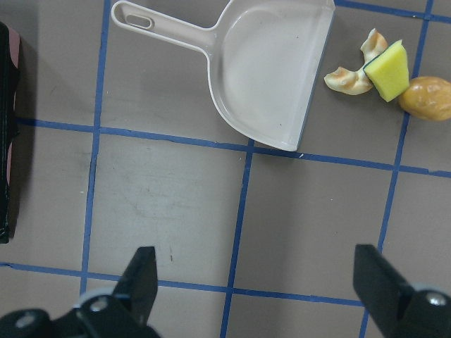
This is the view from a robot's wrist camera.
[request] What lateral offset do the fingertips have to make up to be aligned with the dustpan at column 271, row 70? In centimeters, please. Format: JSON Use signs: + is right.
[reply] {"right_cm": 4}
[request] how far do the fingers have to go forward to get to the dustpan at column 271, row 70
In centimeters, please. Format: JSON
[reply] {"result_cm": 38}
